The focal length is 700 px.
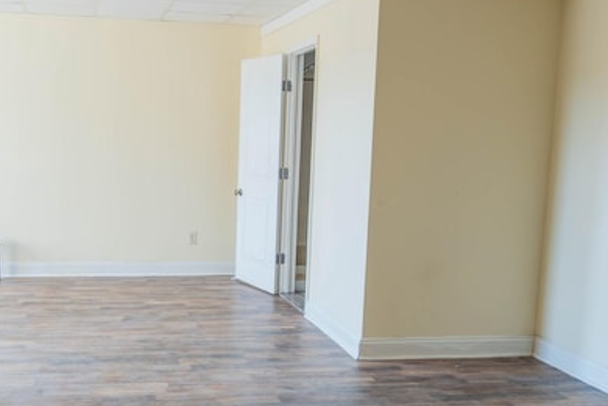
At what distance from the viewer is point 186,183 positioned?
6317mm

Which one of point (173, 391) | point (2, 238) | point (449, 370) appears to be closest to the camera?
point (173, 391)

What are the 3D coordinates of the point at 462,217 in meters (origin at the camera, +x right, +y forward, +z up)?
(0.91, 4.19, -0.09)

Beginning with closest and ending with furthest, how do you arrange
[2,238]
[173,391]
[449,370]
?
[173,391] < [449,370] < [2,238]

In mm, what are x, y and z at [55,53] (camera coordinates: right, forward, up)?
(-2125, 5864, 1275)

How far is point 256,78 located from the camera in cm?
587

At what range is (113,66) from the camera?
6033 mm

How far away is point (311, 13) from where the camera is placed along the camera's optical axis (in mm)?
5126

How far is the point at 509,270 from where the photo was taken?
169 inches

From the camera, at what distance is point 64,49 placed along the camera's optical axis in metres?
5.89

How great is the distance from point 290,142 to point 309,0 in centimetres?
111

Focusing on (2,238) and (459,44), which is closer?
(459,44)

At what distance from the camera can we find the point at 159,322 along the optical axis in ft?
15.2

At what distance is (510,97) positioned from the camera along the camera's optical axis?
4.20 metres

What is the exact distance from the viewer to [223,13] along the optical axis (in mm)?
5660

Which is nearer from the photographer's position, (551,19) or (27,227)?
(551,19)

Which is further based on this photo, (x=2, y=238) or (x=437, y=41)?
(x=2, y=238)

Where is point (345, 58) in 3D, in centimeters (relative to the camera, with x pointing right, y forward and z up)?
(25, 446, 89)

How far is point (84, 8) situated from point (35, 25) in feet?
2.03

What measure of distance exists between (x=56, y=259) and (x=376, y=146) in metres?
3.39

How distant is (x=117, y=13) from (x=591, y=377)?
4326mm

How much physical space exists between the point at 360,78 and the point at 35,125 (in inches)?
123

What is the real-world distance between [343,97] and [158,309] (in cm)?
201
